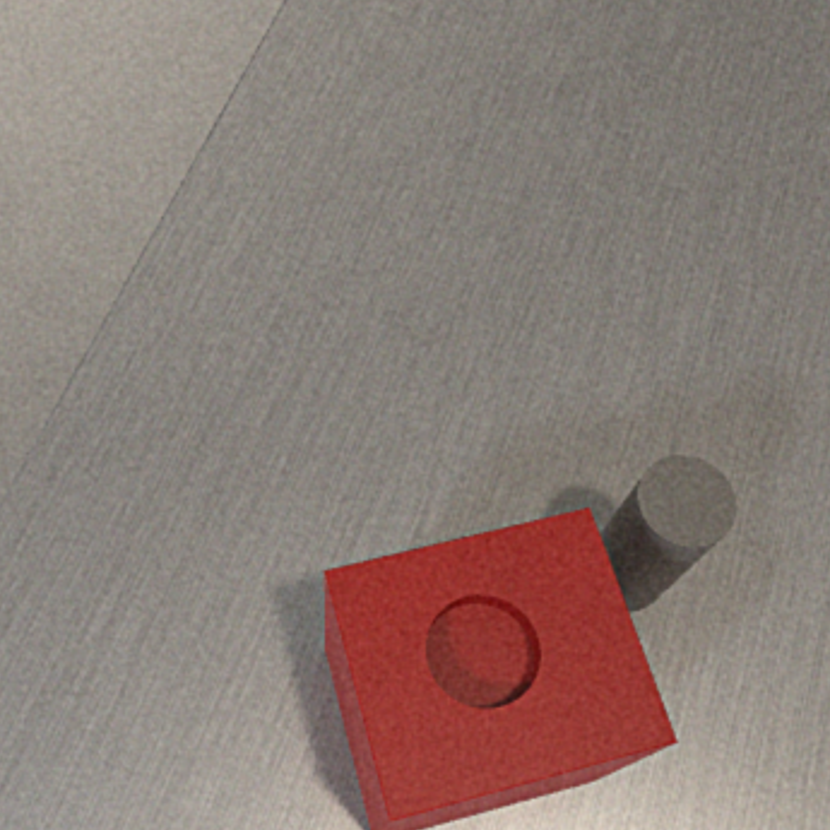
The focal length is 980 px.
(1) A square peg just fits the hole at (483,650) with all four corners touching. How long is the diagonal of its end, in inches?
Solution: About 1.0 inches
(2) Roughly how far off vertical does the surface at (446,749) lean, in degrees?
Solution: About 90°
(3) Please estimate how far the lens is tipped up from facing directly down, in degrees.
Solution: About 28°
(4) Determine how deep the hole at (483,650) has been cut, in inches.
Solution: About 0.3 inches
